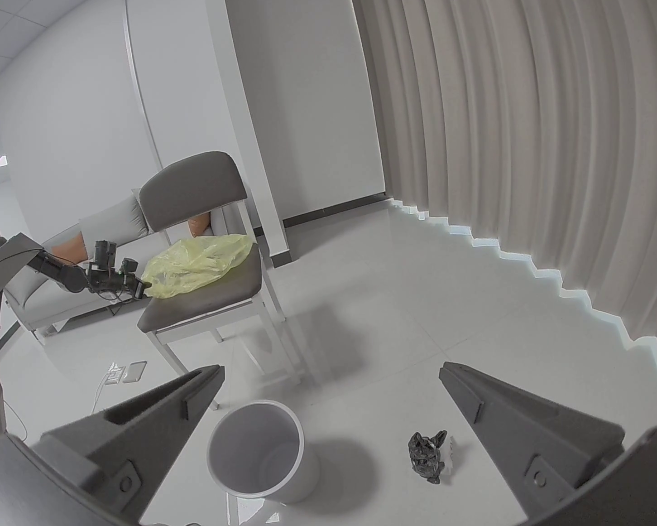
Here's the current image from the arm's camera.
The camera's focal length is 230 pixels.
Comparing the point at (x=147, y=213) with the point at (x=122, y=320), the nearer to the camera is the point at (x=147, y=213).
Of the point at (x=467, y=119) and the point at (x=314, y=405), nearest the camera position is the point at (x=314, y=405).
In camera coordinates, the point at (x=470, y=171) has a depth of 1235 mm.
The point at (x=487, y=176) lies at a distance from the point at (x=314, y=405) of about 1366 mm.
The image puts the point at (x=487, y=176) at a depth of 1086 mm.
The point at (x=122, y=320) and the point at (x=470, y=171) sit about 2588 mm from each other.
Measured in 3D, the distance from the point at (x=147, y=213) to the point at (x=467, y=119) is 1656 mm.
